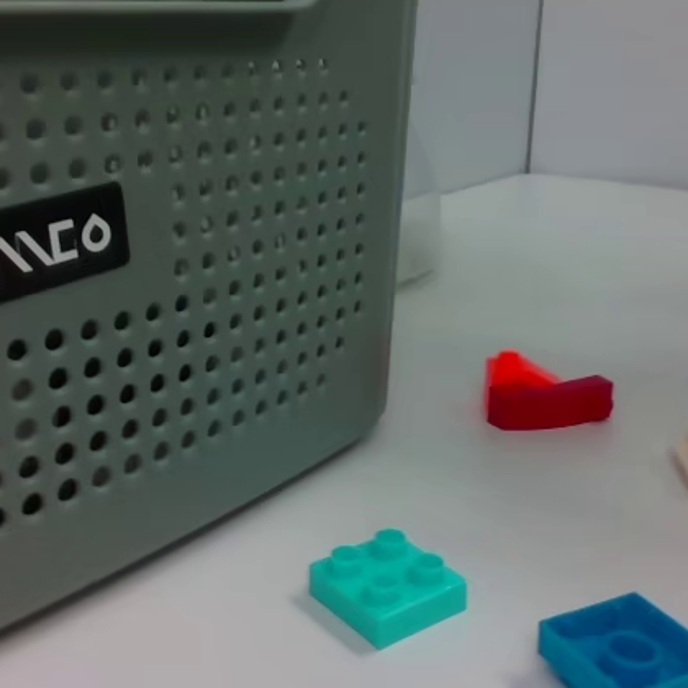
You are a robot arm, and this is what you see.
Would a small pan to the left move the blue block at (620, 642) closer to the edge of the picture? Yes.
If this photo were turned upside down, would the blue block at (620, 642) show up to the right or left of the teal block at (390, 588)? Left.
